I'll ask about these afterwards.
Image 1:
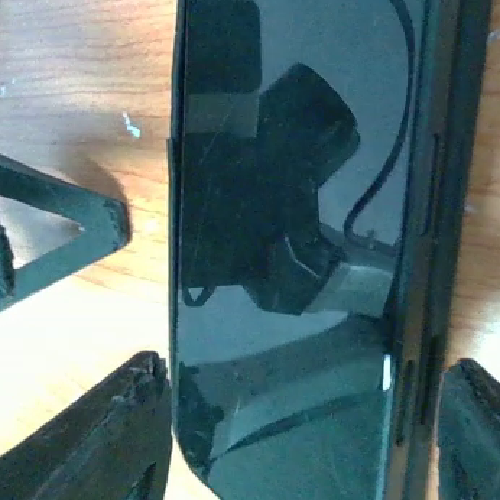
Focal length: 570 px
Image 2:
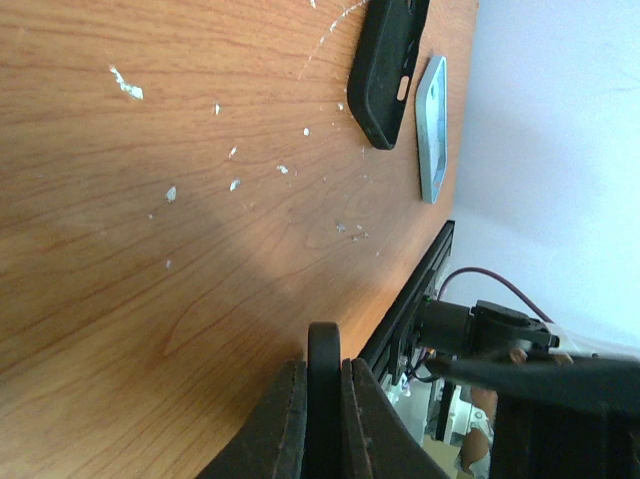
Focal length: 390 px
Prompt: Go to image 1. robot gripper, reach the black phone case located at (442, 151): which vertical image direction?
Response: Up

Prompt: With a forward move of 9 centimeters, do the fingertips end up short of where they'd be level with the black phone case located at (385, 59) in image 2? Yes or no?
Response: Yes

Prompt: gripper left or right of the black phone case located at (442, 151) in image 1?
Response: Left

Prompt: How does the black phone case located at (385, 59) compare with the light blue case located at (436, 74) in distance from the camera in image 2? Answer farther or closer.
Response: Closer

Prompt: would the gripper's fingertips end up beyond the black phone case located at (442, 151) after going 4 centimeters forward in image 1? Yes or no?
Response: Yes

